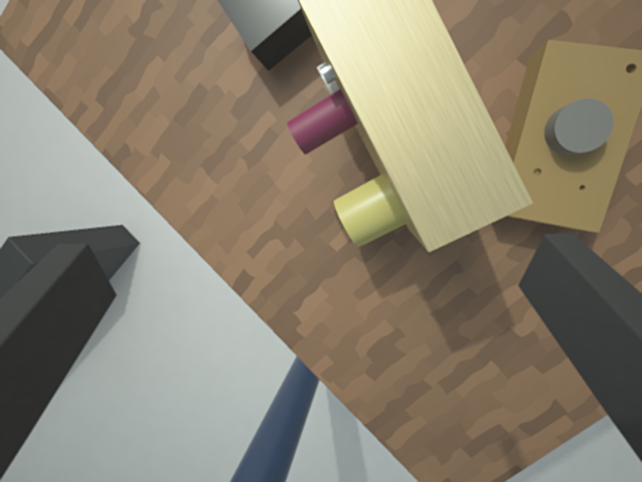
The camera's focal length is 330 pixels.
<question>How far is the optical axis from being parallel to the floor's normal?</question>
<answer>13°</answer>
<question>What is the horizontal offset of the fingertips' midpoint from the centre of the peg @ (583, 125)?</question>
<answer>16.2 cm</answer>
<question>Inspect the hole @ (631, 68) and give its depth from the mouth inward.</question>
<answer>0.6 cm</answer>
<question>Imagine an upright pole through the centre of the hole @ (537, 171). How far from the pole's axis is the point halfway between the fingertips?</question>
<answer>13.3 cm</answer>
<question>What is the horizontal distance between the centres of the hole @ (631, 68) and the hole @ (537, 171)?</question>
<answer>8.7 cm</answer>
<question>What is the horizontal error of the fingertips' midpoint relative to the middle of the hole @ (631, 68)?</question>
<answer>20.9 cm</answer>
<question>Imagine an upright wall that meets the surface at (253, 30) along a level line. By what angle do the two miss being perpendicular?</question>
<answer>0°</answer>
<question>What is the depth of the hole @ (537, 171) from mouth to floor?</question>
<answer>0.3 cm</answer>
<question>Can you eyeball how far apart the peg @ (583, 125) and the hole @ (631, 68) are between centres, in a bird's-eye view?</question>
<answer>5.2 cm</answer>
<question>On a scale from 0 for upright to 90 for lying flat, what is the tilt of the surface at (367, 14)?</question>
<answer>90°</answer>
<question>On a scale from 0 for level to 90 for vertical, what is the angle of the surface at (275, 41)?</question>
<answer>90°</answer>
